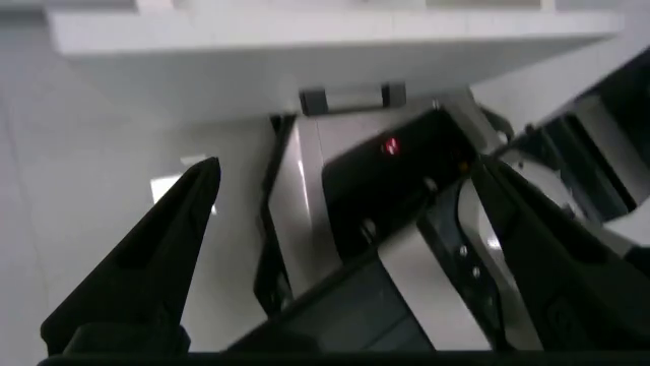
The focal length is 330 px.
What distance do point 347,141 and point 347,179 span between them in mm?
56

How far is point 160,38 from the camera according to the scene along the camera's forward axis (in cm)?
16.7

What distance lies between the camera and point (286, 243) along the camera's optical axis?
1.499 ft

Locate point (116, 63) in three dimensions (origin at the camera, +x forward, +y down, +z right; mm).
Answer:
(173, -65, -109)

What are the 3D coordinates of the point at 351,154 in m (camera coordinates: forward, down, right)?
(0.487, -0.047, 0.041)

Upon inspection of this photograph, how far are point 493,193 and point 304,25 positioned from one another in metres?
0.142

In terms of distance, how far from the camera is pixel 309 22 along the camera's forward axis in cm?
19.3

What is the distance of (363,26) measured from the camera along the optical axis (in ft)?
0.669

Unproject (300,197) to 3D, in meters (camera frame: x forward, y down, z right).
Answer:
(0.464, 0.016, -0.033)

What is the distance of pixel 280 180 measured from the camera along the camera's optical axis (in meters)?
0.460

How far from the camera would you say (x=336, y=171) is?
47.7 centimetres

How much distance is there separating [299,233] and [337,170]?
0.105 metres

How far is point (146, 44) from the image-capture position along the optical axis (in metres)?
0.164

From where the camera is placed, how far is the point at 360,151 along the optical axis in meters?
0.491

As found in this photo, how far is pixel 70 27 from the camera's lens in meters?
0.154

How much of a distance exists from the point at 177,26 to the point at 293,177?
0.303 metres
